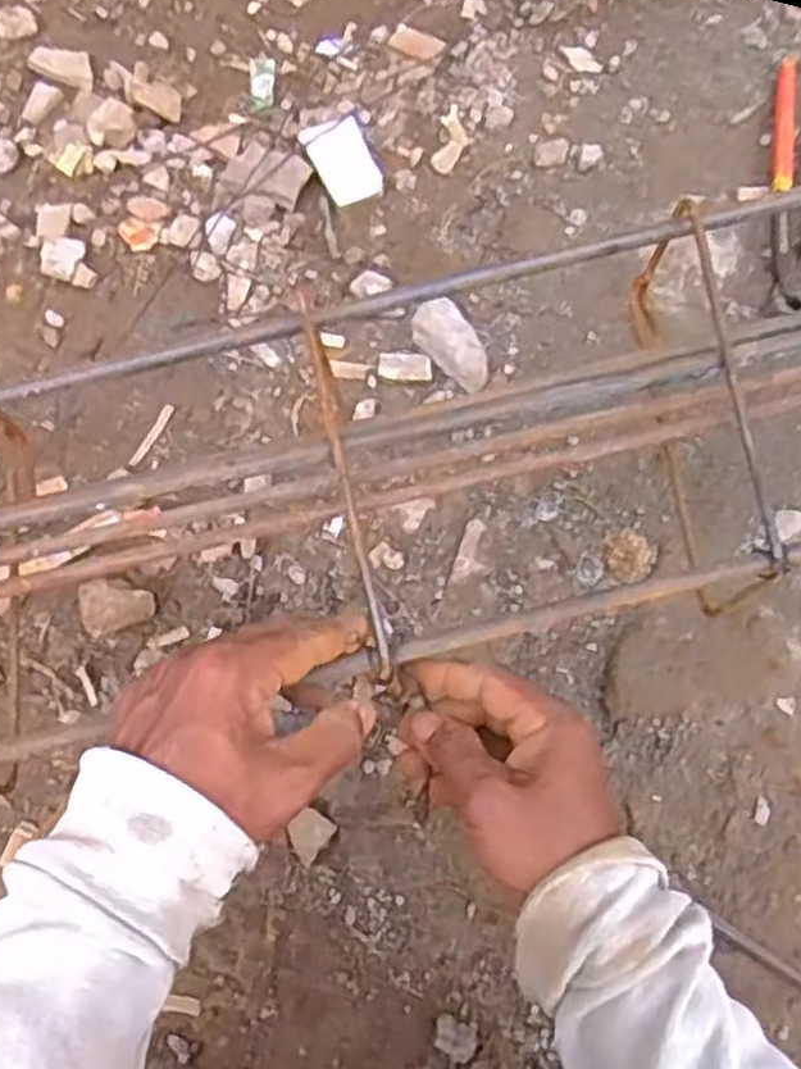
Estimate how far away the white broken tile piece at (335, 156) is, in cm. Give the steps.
Edge pixels: (323, 123), (360, 202)
Actual size ~ 6.7 cm
Apparent size = sqrt((360 - 323)**2 + (202 - 123)**2) = 87 px
Focal length ~ 900 px
Distance from the camera = focal length * actual size / apparent size = 900 * 6.7 / 87 = 69.3 cm
